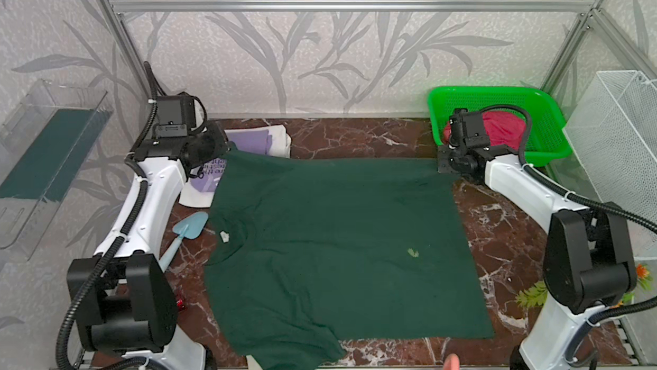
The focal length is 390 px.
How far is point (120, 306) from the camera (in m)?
0.464
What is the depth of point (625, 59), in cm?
88.0
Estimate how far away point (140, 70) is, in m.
1.101
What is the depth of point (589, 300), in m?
0.506
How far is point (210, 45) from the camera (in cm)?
108.1
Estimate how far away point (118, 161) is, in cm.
105.3
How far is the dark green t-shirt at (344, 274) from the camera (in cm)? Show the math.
Real size ≈ 63.0 cm
Endpoints: (215, 309), (472, 240)
Size in pixels = sqrt((472 - 215)^2 + (309 - 240)^2) = 266 px
Distance = focal length * real size / size in pixels = 390 * 63.0 / 266 = 92.4 cm
